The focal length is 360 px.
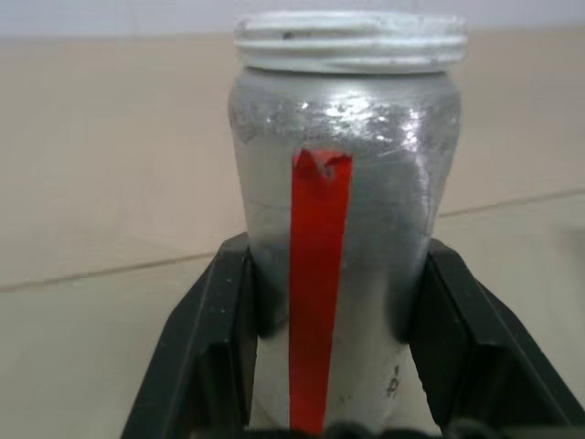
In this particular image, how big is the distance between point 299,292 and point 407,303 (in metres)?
0.025

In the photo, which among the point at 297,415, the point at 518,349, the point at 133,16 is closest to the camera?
the point at 518,349

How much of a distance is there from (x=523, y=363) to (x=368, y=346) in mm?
29

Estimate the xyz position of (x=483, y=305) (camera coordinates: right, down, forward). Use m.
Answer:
(0.035, 0.015, 0.065)

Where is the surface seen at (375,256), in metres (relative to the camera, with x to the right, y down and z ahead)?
(0.015, 0.006, 0.065)

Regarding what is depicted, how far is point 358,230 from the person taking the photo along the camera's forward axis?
0.063 meters

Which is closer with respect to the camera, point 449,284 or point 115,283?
point 449,284

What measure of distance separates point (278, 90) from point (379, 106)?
0.057ft

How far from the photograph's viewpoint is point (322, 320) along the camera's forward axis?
0.070 m

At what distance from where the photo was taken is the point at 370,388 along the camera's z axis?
0.085 metres

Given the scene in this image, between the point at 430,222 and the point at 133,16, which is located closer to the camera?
the point at 430,222

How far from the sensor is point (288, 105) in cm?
6.0

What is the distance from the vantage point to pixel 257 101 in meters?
0.064

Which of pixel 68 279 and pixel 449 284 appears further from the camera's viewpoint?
pixel 68 279

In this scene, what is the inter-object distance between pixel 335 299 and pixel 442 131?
0.041 m

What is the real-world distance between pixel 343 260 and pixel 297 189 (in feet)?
0.050

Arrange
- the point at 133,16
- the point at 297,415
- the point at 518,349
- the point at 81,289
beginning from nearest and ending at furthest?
the point at 518,349, the point at 297,415, the point at 81,289, the point at 133,16

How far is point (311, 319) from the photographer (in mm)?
70

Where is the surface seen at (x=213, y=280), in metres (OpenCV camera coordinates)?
(-0.015, 0.012, 0.071)

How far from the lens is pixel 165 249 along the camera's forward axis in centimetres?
17.0

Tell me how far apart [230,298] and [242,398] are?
1.9cm

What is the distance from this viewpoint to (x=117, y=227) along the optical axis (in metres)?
0.179

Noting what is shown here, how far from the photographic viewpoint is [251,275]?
80 mm
